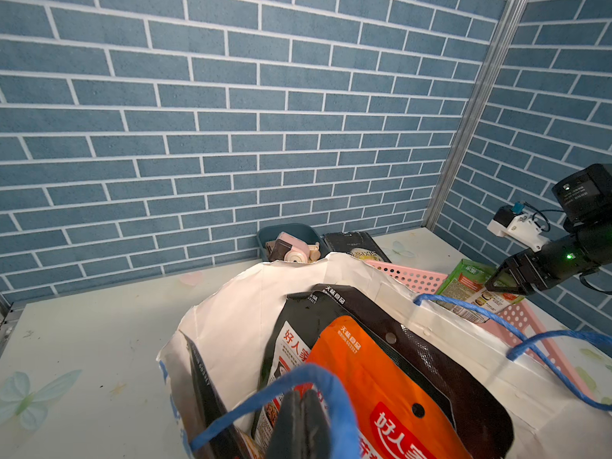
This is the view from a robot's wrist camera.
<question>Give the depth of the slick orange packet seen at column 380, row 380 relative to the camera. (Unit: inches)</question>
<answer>7.8 in</answer>
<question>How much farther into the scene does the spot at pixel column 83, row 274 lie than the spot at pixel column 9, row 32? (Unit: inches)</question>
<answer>6.9 in</answer>
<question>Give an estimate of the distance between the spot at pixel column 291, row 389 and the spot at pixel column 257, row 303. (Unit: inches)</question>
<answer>6.9 in</answer>
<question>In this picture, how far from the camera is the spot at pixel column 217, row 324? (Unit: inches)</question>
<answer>8.9 in</answer>
